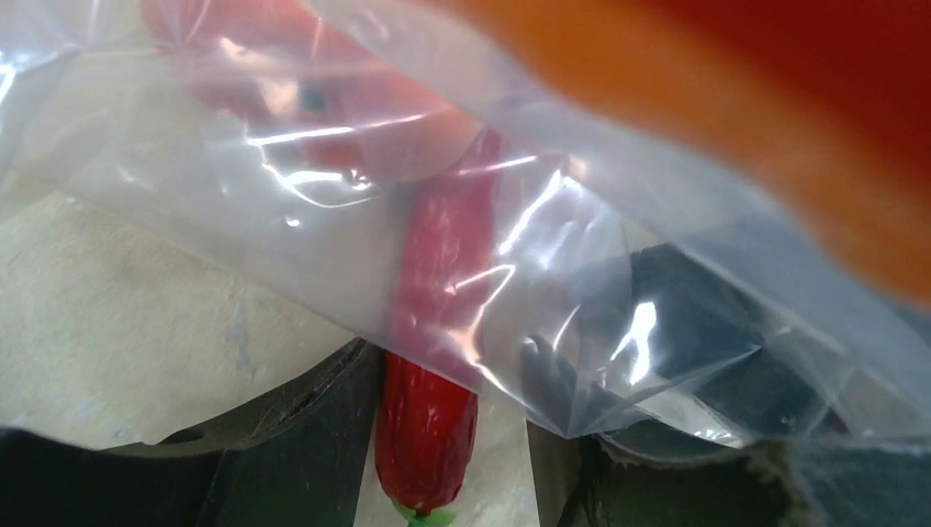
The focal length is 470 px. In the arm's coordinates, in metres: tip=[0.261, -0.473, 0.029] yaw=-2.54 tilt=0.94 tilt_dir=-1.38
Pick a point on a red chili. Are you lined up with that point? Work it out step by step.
Red chili: pixel (428, 411)
Spot straight below the gripper: (446, 343)
Gap right in the picture ≈ -0.013 m
Gap up in the picture ≈ -0.015 m
Picture right, in the arm's axes = (cos(yaw), sin(yaw)) = (cos(-2.54), sin(-2.54)) = (-0.824, -0.566)
Picture up, in the arm's axes = (-sin(yaw), cos(yaw)) = (0.566, -0.824)
Move = gap right × picture right + gap up × picture up = -0.013 × (-0.824, -0.566) + (-0.015) × (0.566, -0.824) = (0.002, 0.020) m
New position = tip + move = (0.261, -0.473) + (0.002, 0.020) = (0.263, -0.453) m
Length of the move = √(0.002² + 0.020²) = 0.02010 m
Lined up (within 0.02 m)? 0.02010 ≥ 0.02, so no
